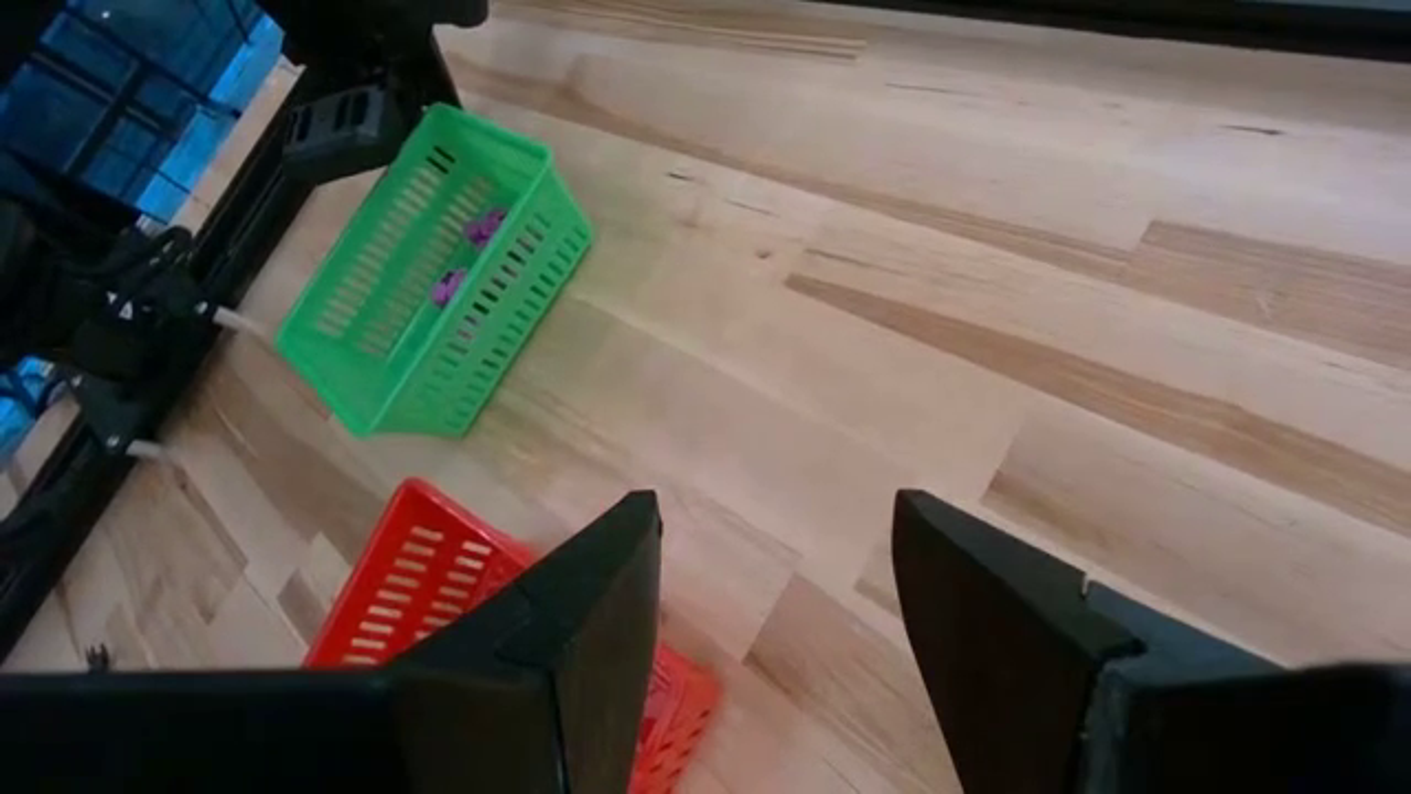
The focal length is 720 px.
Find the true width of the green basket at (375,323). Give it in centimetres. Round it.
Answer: Something like 15 cm.
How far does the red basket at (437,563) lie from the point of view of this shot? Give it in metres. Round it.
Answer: The red basket at (437,563) sits about 0.30 m away.
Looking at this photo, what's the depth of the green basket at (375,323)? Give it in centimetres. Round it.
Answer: About 39 cm from the camera.
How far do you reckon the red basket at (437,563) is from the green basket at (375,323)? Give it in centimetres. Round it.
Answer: Roughly 16 cm in a straight line.
